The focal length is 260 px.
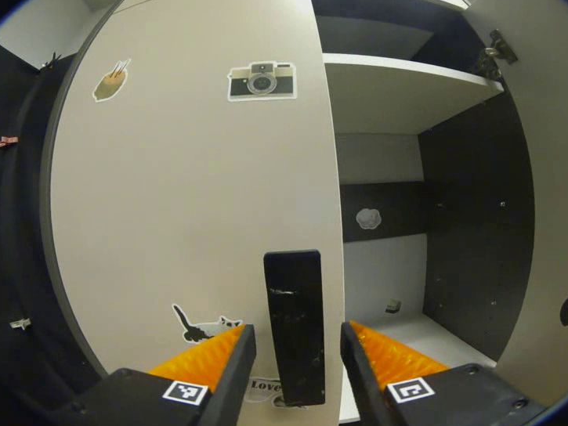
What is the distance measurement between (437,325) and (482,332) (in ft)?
0.484

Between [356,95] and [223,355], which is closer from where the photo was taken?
[223,355]

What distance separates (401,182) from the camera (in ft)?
1.507

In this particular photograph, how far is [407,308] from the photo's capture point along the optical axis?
0.477m

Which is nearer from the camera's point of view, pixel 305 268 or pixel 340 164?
pixel 305 268

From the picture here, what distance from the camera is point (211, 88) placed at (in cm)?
16.3

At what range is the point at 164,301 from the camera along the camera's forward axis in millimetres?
166

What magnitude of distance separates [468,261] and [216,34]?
18.94 inches

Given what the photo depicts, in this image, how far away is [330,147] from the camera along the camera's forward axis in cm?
16.4

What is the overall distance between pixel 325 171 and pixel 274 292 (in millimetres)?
94

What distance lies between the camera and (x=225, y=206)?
0.164 metres

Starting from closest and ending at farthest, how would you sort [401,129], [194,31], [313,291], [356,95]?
1. [313,291]
2. [194,31]
3. [356,95]
4. [401,129]

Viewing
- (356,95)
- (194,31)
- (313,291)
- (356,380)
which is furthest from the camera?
(356,95)

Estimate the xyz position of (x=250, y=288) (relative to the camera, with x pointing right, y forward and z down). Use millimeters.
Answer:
(-24, 165, 59)

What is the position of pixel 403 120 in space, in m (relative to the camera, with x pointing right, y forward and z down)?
(0.199, 0.359, -0.177)

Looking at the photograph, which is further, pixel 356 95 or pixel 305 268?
pixel 356 95

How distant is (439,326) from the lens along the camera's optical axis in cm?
39.3

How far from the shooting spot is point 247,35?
16.3 cm

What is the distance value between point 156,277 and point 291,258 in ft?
0.365

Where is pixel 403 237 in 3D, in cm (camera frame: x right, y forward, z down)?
(24.5, 47.3, 5.9)

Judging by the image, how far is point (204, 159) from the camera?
164 mm

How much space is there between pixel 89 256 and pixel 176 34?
24.1 centimetres

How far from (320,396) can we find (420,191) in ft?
1.503
